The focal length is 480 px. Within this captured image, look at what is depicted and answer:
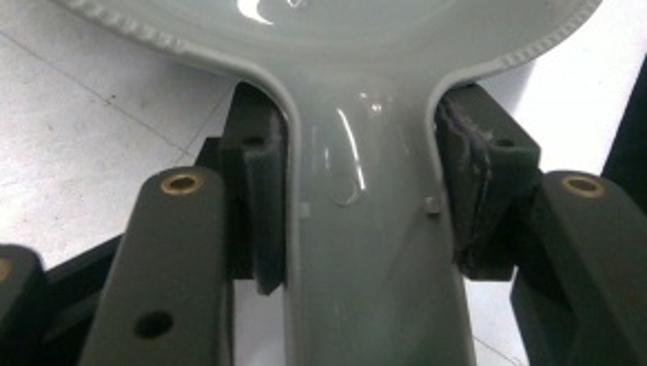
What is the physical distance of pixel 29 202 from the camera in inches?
4.05

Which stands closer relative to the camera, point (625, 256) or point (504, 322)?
point (625, 256)

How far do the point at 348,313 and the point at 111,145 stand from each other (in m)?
0.067

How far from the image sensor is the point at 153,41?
0.085m

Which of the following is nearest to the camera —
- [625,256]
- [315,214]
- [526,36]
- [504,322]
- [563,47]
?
[625,256]

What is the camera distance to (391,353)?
79 millimetres

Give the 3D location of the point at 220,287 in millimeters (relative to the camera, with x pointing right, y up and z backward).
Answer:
(-13, -13, -59)

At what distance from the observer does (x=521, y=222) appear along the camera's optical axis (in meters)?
0.082

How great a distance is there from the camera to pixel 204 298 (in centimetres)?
5.7

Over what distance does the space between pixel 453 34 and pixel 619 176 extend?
208mm

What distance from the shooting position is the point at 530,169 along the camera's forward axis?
79mm

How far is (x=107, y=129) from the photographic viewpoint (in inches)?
4.31

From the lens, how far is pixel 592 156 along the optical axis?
0.488 ft

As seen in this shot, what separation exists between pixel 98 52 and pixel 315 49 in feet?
0.167

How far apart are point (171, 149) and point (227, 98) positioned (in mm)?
18

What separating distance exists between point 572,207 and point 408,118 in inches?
1.39

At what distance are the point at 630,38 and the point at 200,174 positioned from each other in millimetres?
157

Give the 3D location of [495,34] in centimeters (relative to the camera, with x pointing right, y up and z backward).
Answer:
(4.1, 3.6, -11.4)

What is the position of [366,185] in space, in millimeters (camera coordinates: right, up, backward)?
(8, 0, -90)

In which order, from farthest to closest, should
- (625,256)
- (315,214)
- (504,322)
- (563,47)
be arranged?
1. (563,47)
2. (504,322)
3. (315,214)
4. (625,256)

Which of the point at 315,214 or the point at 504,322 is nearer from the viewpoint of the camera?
the point at 315,214

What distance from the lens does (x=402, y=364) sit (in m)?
0.078

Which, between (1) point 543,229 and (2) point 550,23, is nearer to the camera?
(1) point 543,229
